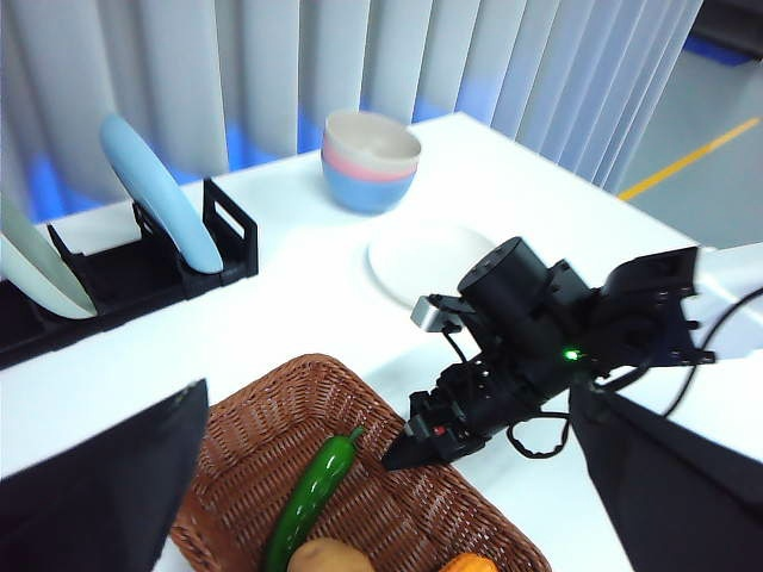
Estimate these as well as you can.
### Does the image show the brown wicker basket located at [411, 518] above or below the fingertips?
Below.

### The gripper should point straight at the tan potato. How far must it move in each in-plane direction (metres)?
Left by 0.048 metres, down by 0.241 metres.

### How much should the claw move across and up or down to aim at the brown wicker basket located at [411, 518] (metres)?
Right by 0.019 metres, down by 0.285 metres.

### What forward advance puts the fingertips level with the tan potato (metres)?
0.179 metres.

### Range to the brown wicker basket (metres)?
0.475 metres.

